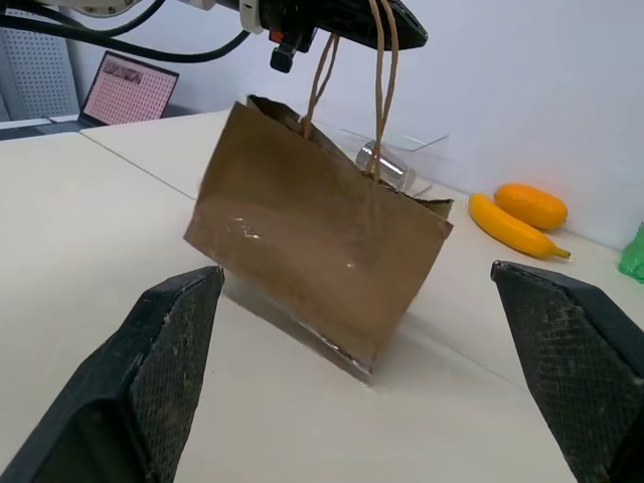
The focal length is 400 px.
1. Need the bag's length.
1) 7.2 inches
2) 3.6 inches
1
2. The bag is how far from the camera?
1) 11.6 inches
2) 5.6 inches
1
